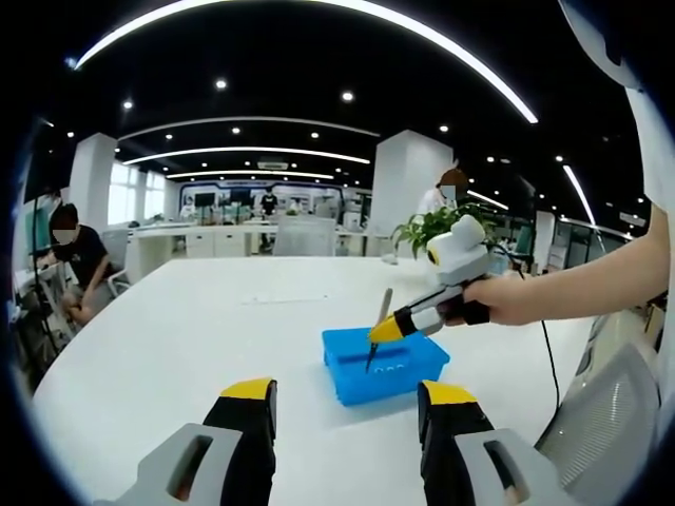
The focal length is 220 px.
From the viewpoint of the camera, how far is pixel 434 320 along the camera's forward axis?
242mm

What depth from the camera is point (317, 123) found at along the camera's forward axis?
10.375 feet

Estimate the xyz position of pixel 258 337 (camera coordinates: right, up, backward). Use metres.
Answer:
(-0.173, -0.123, -0.393)

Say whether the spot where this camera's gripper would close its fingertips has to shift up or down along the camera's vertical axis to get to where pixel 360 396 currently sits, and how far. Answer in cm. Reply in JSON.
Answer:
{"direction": "down", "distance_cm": 9.7}

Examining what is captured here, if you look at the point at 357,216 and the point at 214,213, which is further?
the point at 214,213

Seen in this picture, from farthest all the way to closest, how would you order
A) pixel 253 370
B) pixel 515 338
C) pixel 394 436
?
pixel 515 338 → pixel 253 370 → pixel 394 436

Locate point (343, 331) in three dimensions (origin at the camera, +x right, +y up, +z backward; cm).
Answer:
(-0.8, -9.1, -34.4)

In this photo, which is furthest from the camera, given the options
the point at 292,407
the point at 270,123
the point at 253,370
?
the point at 270,123

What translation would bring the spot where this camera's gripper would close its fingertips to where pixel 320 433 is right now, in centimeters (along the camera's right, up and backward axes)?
(-3.6, -12.6, -9.2)

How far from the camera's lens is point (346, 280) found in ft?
2.671

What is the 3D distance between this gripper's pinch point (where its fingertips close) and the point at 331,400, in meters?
0.189

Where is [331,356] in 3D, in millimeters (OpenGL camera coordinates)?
(-22, -110, -281)

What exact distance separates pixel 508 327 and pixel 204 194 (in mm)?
5759

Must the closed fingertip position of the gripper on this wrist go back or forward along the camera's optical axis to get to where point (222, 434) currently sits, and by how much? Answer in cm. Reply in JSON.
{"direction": "back", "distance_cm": 6.5}

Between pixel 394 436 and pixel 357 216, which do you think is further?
pixel 357 216

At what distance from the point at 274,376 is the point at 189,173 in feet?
20.404

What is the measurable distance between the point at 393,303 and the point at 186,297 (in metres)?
0.605

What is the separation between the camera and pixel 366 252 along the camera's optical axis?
363.7 cm

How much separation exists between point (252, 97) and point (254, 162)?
2.429 metres

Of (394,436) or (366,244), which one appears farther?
(366,244)

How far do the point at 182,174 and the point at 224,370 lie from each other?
626.4 cm

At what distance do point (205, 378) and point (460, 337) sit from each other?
51.2cm

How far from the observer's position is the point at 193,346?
318 mm

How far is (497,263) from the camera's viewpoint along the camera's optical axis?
0.720 m

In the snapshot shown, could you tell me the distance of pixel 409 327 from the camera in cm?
25.7

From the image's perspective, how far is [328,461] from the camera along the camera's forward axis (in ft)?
0.559

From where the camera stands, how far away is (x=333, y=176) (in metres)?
4.733
